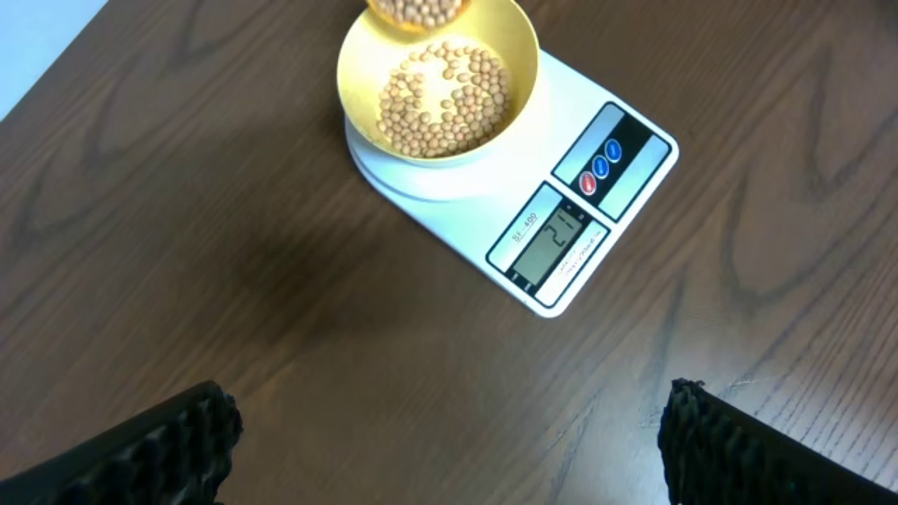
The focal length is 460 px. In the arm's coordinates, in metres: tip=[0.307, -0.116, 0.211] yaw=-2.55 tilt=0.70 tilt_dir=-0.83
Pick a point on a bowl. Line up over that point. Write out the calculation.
Bowl: pixel (494, 27)
Going straight down, the gripper lands at: (490, 379)
Gap right in the image ≈ 0.009 m
Gap up in the image ≈ 0.217 m
Image right, in the arm's axes = (cos(yaw), sin(yaw)) = (cos(-2.55), sin(-2.55)) = (-0.830, -0.558)
Image up, in the arm's axes = (-sin(yaw), cos(yaw)) = (0.558, -0.830)
Move = gap right × image right + gap up × image up = 0.009 × (-0.830, -0.558) + 0.217 × (0.558, -0.830) = (0.114, -0.185) m
Target = tip + move = (0.307, -0.116) + (0.114, -0.185) = (0.421, -0.301) m
Distance to move = √(0.114² + (-0.185)²) = 0.217 m
Already lined up (within 0.02 m)? 0.217 ≥ 0.02, so no
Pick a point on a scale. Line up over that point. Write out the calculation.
Scale: pixel (535, 208)
Going straight down, the gripper lands at: (490, 379)
Gap right in the image ≈ 0.032 m
Gap up in the image ≈ 0.111 m
Image right, in the arm's axes = (cos(yaw), sin(yaw)) = (cos(-2.55), sin(-2.55)) = (-0.830, -0.558)
Image up, in the arm's axes = (-sin(yaw), cos(yaw)) = (0.558, -0.830)
Move = gap right × image right + gap up × image up = 0.032 × (-0.830, -0.558) + 0.111 × (0.558, -0.830) = (0.035, -0.110) m
Target = tip + move = (0.307, -0.116) + (0.035, -0.110) = (0.342, -0.226) m
Distance to move = √(0.035² + (-0.110)²) = 0.115 m
Already lined up (within 0.02 m)? 0.115 ≥ 0.02, so no
